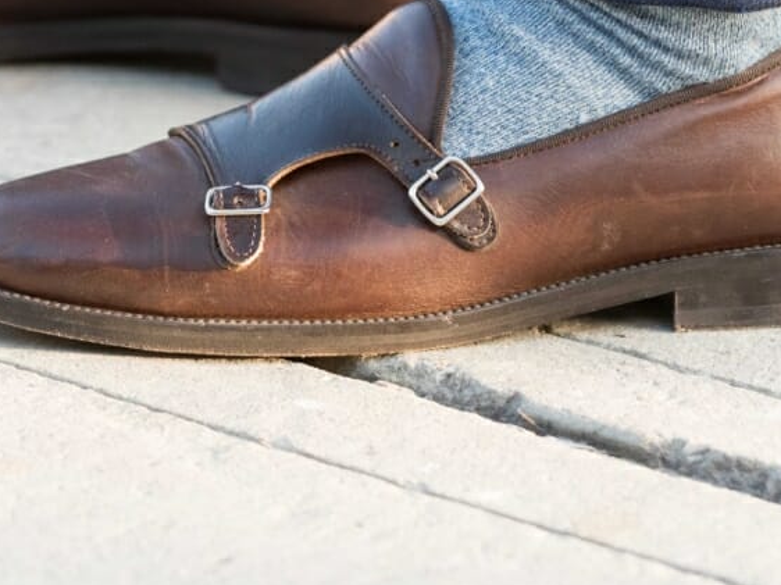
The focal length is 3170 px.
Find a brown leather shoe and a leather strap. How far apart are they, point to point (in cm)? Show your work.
Brown leather shoe: pixel (448, 227), depth ~ 95.0 cm
Leather strap: pixel (324, 135), depth ~ 95.2 cm
Difference across the image ~ 4.6 cm
Depth difference = 95.2 - 95.0 = 0.2 cm
Distance = sqrt(difference across the image**2 + depth difference**2) = sqrt(4.6**2 + 0.2**2) = 4.6 cm
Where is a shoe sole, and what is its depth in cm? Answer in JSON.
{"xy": [677, 279], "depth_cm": 97.3}
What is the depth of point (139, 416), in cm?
91.2
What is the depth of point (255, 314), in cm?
94.6
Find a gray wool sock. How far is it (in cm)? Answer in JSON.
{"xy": [594, 54], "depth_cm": 96.0}
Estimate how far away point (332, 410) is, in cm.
92.1
